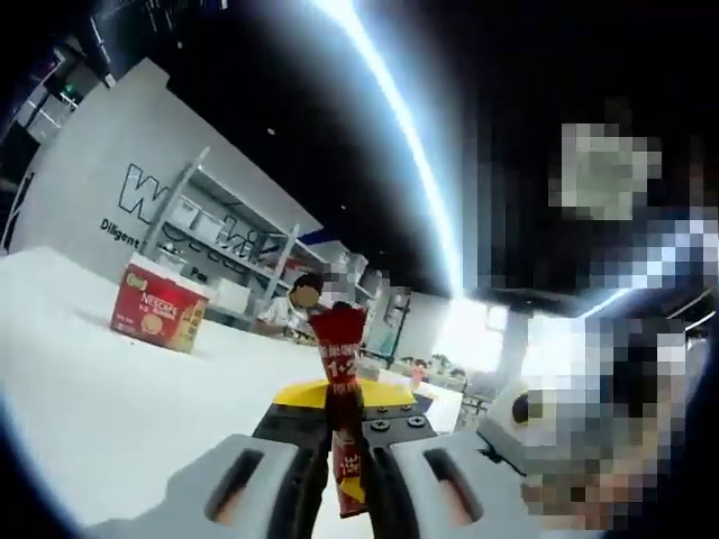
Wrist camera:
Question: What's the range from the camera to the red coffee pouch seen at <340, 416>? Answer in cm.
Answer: 9.4

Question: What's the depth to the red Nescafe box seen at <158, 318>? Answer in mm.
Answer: 430

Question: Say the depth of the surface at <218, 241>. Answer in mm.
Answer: 2574

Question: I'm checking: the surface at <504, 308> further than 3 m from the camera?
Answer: yes

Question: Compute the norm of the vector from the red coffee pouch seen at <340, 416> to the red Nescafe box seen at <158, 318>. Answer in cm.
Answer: 57.5

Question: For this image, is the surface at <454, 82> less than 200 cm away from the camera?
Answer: yes

